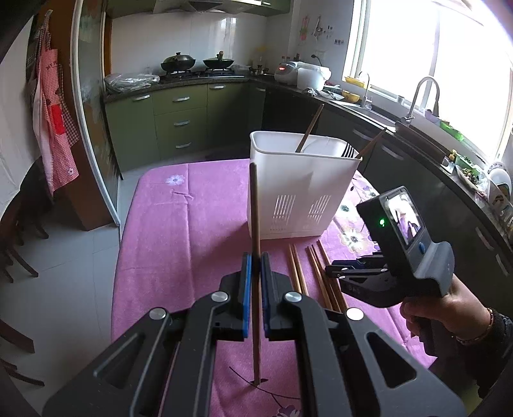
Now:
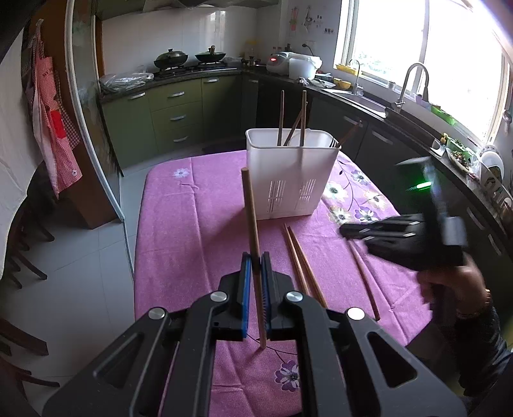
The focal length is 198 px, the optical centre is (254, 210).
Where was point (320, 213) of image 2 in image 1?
[330, 234]
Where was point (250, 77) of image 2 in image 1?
[258, 85]
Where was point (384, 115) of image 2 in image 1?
[394, 130]
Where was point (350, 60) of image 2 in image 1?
[360, 73]
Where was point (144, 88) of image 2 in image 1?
[149, 90]
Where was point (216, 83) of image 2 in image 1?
[222, 90]
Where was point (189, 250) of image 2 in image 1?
[175, 272]
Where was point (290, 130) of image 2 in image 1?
[303, 135]
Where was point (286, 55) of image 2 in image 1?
[295, 64]
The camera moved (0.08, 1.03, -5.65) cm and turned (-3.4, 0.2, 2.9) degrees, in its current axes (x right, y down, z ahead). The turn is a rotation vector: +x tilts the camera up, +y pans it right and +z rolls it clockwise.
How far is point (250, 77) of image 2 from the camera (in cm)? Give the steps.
Same point in image 1: (258, 85)
Lens distortion: too large to triangulate
Depth ≈ 144.6 cm
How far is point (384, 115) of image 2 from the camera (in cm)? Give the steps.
Same point in image 1: (394, 130)
Lens distortion: too large to triangulate
Depth ≈ 80.5 cm
